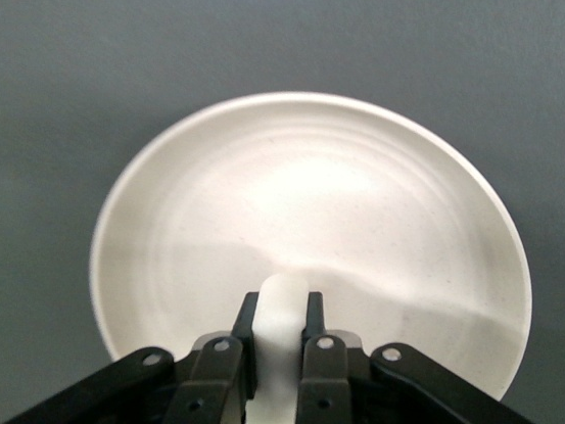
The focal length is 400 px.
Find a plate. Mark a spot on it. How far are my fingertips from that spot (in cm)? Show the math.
Where the fingertips would meet: at (284, 332), depth ≈ 16.4 cm
Plate: at (328, 189), depth ≈ 17.7 cm
Ahead = object depth - fingertip depth = 17.7 - 16.4 = 1.3 cm
Right of the fingertips ≈ 1.9 cm
Down from the fingertips ≈ -5.9 cm
Straight-line distance = √(ahead² + right² + down²) = √(1.3² + 1.9² + (-5.9)²) = 6.3 cm
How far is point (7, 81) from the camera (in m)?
0.185
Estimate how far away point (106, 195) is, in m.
0.196
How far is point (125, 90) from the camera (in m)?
0.180
